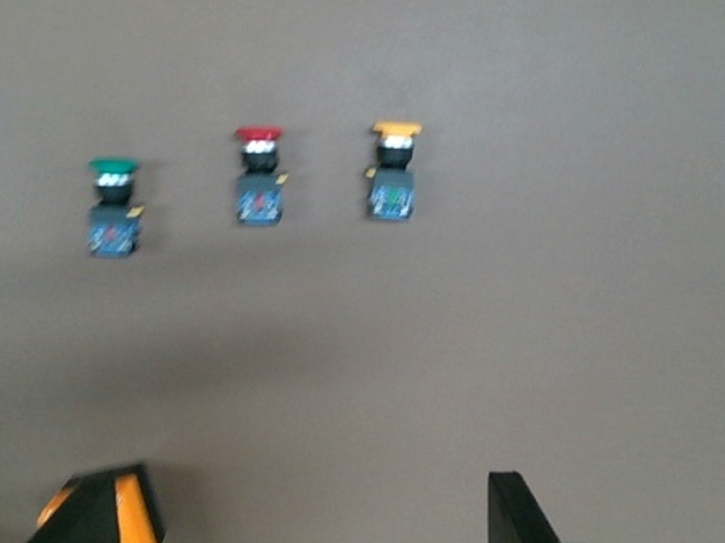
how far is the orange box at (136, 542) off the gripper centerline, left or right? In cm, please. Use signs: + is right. -16.0
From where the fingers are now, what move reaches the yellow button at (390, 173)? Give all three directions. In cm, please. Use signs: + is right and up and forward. (5.2, 8.5, 36.5)
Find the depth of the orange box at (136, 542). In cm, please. 52.4
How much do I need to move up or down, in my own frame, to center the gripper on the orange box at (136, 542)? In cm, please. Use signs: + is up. -22.1
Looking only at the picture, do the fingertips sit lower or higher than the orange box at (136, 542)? higher
